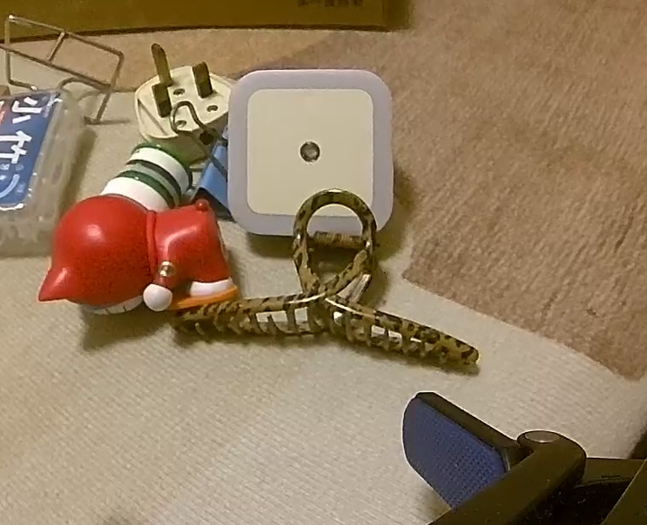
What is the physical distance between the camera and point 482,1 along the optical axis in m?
0.370

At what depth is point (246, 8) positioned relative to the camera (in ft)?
1.140

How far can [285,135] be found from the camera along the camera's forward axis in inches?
9.58

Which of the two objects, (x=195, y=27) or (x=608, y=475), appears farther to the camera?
(x=195, y=27)

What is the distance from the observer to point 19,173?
0.833ft

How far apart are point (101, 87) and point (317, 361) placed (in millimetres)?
207

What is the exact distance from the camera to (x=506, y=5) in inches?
14.39

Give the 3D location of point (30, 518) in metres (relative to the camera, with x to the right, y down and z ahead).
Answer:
(-0.099, 0.092, 0.194)

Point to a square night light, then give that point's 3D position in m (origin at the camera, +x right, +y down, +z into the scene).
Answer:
[310,152], at (-0.004, -0.042, 0.243)

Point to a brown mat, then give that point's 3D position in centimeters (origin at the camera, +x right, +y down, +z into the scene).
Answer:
(539, 131), at (10.8, -6.2, 29.7)

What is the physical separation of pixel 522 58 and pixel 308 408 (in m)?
0.231

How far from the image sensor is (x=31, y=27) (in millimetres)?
362

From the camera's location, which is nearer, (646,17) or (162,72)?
(162,72)

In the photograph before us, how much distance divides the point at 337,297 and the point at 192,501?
0.284 ft

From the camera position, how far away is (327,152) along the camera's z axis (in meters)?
0.242

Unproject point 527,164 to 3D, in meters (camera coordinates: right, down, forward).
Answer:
(0.096, -0.044, 0.285)

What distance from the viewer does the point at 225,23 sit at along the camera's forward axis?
35.6 centimetres

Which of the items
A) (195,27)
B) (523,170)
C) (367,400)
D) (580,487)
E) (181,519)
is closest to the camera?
(580,487)

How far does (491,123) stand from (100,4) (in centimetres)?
23.8
